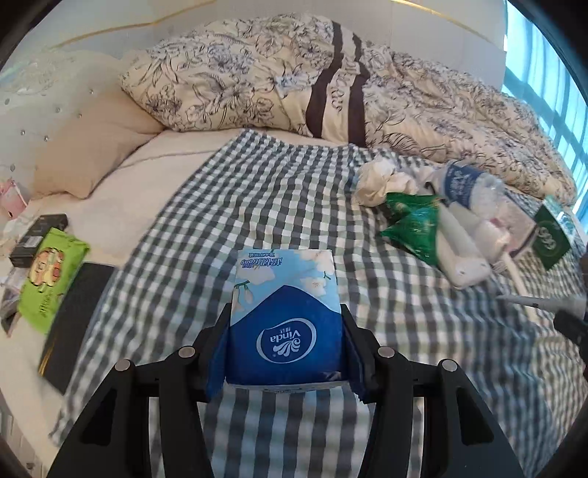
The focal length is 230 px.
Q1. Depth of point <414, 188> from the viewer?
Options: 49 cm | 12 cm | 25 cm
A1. 25 cm

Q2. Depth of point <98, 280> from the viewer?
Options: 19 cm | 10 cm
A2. 19 cm

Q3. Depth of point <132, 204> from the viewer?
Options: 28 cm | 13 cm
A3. 28 cm

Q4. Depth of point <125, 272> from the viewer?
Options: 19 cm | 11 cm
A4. 19 cm

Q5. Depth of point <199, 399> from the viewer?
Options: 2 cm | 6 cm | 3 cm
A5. 6 cm

